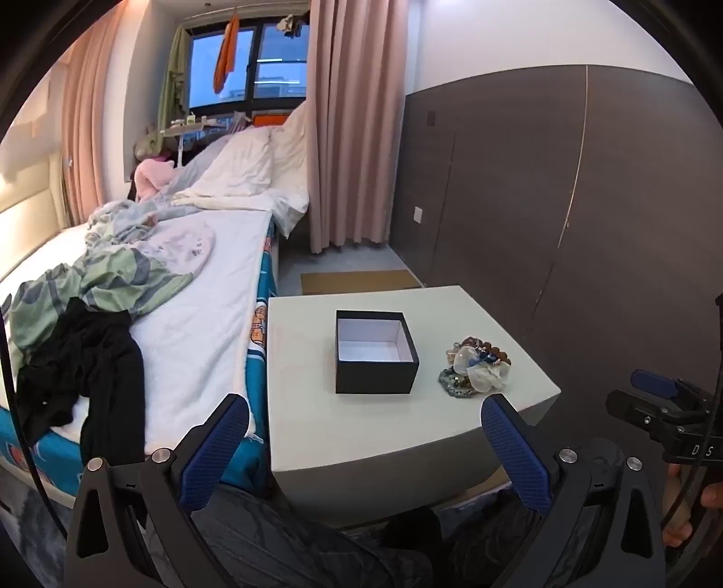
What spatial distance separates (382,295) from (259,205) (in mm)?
926

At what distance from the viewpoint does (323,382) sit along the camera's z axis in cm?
37.7

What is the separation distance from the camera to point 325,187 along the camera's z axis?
1616 millimetres

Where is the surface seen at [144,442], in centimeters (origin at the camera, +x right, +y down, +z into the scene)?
(-27.2, 15.8, 23.8)

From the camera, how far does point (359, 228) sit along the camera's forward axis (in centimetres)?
191.9

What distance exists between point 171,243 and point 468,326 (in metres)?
0.827

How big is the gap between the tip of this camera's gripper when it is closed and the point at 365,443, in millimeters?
203

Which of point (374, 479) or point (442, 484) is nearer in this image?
point (374, 479)

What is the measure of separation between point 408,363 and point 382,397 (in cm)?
6.2

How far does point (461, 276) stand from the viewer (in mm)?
1251

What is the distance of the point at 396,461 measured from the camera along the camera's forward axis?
30.3 cm

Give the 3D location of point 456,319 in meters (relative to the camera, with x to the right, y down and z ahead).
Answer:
(0.186, 0.010, 0.536)

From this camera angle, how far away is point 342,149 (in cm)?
153.4

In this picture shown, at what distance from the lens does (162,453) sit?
0.062 metres

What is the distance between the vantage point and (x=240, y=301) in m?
0.524

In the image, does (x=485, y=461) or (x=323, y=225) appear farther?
(x=323, y=225)

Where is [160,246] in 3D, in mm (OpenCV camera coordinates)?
(-592, -198, 634)

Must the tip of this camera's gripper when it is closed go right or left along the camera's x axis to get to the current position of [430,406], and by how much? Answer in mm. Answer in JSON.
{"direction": "right", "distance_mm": 90}

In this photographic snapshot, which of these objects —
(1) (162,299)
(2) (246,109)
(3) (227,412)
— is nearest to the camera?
(3) (227,412)

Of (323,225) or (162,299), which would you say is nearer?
(162,299)

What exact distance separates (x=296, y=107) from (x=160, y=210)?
1.912m

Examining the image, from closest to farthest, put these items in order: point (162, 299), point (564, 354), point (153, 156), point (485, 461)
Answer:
point (485, 461) → point (162, 299) → point (564, 354) → point (153, 156)

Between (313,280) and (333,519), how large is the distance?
4.325 ft

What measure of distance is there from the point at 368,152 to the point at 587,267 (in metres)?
1.499

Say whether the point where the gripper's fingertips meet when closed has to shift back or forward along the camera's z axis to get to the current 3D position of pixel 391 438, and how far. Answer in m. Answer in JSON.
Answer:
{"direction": "forward", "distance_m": 0.176}

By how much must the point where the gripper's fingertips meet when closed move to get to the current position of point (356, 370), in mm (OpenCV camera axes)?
(-8, 35, 210)

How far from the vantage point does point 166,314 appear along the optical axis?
45.6 centimetres
